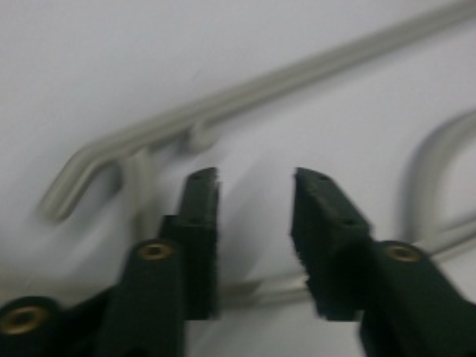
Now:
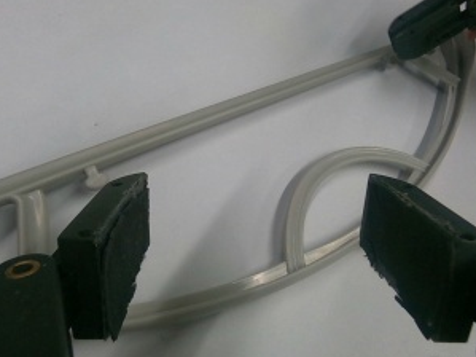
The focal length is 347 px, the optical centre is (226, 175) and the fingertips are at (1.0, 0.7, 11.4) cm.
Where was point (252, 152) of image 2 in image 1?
[372, 108]
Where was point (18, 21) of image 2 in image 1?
out of view
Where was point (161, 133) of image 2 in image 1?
[267, 86]
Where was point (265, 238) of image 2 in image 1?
[390, 211]
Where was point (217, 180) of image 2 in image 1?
[332, 140]
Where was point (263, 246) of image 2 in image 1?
[389, 220]
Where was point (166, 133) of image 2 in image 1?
[274, 85]
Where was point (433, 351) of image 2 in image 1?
out of view
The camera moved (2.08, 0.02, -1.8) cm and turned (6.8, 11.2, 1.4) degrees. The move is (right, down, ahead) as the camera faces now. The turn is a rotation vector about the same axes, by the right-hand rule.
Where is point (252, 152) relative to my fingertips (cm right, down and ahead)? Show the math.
In image 1: (372, 108)
Lens distortion: small
Without the rotation = (372, 108) rotated by (-6.8, -11.2, -1.4) degrees = (295, 150)
Disparity in x = 295 - 252 = 43 px
Pixels from centre = 295 - 226 = 69 px
Depth = (focal length * move right - pixels from centre * move ahead) / disparity = (347 * 2.08 - 69 * (-1.8)) / 43 = (721.76 - (-124.2)) / 43 = 845.96 / 43 = 19.7 cm
Right of the camera = (x - centre x) * depth / focal length = (252 - 226) * 19.7 / 347 = 1.5 cm
Down from the camera = (y - centre y) * depth / focal length = (152 - 175) * 19.7 / 347 = -1.3 cm
From the fingertips = (right, down, depth) - fingertips = (1.5, -1.3, 19.7) - (1.0, 0.7, 11.4) = (0.5, -2.0, 8.3) cm
Between the fingers? no
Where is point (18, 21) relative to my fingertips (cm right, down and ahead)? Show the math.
In image 1: out of view, so can't triangulate
Depth ≈ 19.8 cm
Right of the camera ≈ -12.0 cm
Down from the camera ≈ -8.9 cm
From the fingertips = (right, down, depth) - fingertips = (-12.0, -8.9, 19.8) - (1.0, 0.7, 11.4) = (-13.0, -9.6, 8.4) cm
Between the fingers? no
